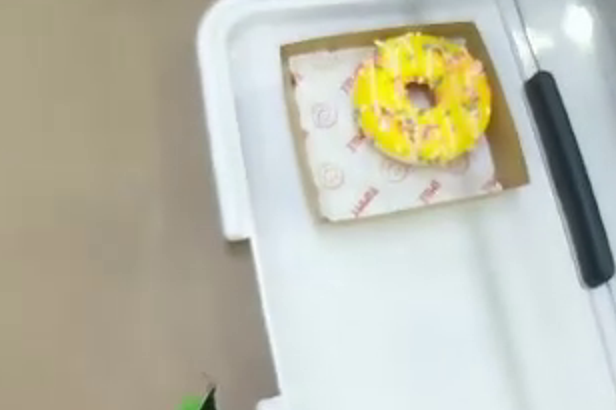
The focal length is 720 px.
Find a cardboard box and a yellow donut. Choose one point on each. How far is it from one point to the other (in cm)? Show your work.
Cardboard box: at (511, 175), depth: about 48.0 cm
Yellow donut: at (427, 137), depth: about 46.5 cm
Gap across the image: about 6.1 cm
Depth gap = 48.0 - 46.5 = 1.5 cm
Distance = sqrt(gap across the image^2 + depth gap^2) = sqrt(6.1^2 + 1.5^2) = 6.3 cm
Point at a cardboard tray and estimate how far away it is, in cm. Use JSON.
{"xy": [501, 135], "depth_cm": 48.7}
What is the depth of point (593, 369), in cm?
46.5
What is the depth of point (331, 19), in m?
0.502
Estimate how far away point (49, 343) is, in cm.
41.1
